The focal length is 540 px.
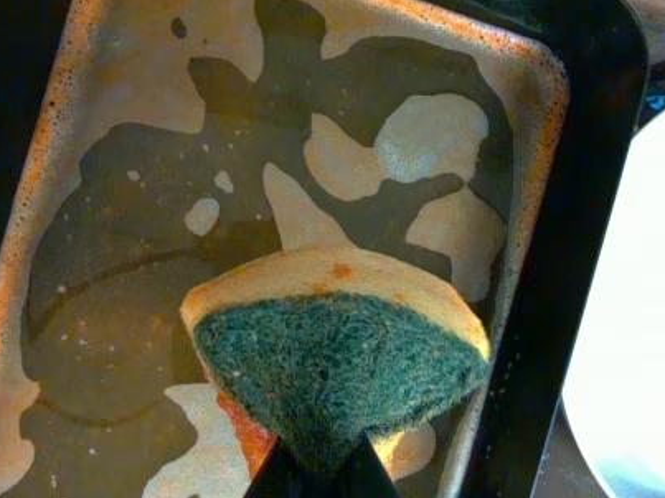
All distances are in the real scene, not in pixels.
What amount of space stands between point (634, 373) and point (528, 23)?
0.14m

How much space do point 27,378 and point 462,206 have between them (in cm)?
16.2

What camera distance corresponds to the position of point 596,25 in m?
0.18

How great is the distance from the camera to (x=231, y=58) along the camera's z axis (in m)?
0.19

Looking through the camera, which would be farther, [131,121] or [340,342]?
[131,121]

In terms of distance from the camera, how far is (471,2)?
19.2 centimetres

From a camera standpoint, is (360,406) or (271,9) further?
(271,9)

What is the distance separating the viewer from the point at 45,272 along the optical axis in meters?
0.18

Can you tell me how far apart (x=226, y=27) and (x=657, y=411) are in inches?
8.64

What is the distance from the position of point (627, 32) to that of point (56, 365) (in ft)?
0.70

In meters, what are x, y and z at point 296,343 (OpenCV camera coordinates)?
(-0.006, 0.015, 0.084)

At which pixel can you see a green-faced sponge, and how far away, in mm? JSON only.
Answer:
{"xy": [334, 358], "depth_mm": 84}

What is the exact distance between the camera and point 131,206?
0.18 m

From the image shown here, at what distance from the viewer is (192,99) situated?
18.5 cm

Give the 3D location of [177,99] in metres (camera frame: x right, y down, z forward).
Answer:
(-0.053, -0.051, 0.184)

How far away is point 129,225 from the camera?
0.18 meters

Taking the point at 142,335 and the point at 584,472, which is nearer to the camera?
the point at 142,335

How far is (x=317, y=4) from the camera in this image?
19.1 centimetres
